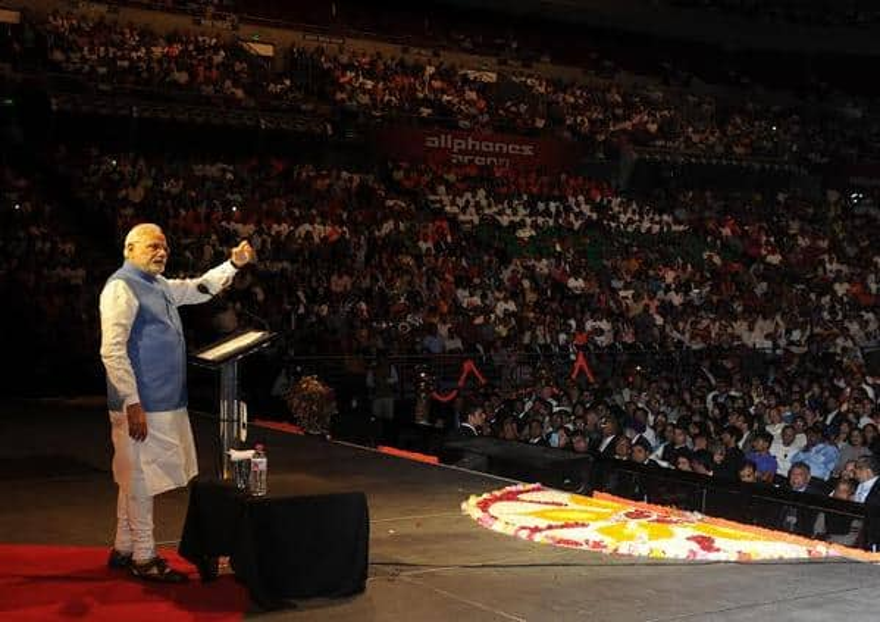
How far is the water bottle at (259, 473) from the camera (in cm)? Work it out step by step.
Endpoints: (259, 443), (257, 496)
Actual size ≈ 26.1 cm
Size in the image = √((259 − 257)² + (496 − 443)²) = 53 px
Focal length ≈ 1160 px
Distance from the camera = focal length × actual size ÷ size in the image = 1160 × 26.1 ÷ 53 = 571.2 cm
